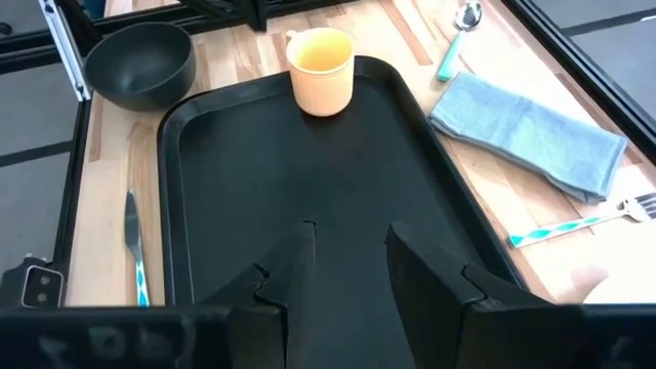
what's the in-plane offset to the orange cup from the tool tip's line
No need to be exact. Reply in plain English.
The horizontal and vertical correction to target the orange cup is 19 millimeters left and 70 millimeters up.
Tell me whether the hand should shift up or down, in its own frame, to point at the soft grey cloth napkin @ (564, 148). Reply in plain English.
To aim directly at the soft grey cloth napkin @ (564, 148), the end effector must shift, in its own frame, down.
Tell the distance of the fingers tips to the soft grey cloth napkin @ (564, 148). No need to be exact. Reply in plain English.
Straight-line range from the fingertips to the soft grey cloth napkin: 436 millimeters.
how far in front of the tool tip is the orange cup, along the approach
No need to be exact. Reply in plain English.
Ignoring sideways offset, the orange cup is ahead of the fingertips along the tool axis by 392 millimeters.
